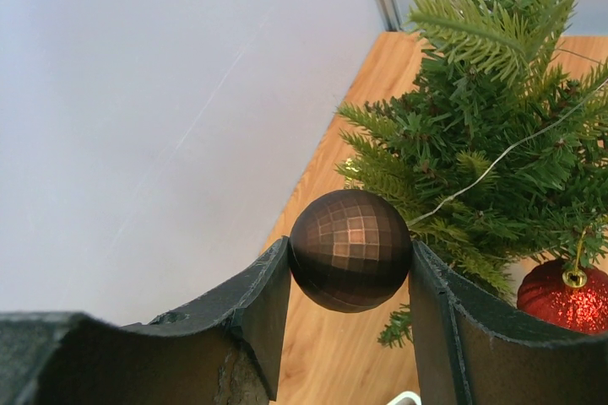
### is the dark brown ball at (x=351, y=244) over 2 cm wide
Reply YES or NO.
YES

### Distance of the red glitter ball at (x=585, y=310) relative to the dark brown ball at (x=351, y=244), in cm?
15.2 cm

